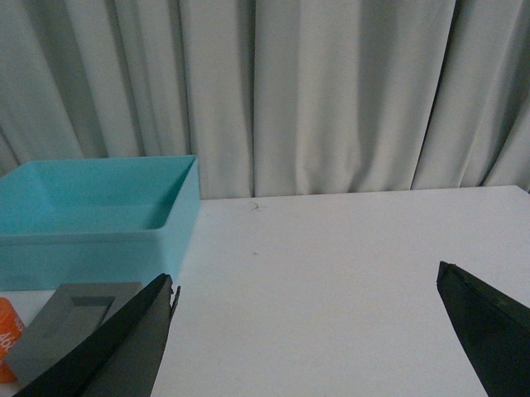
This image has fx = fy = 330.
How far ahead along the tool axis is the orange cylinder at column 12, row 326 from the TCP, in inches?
5.8
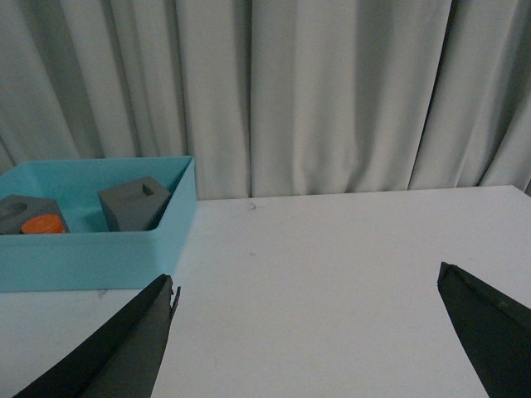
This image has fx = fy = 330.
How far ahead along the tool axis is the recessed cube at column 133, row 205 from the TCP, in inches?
13.6
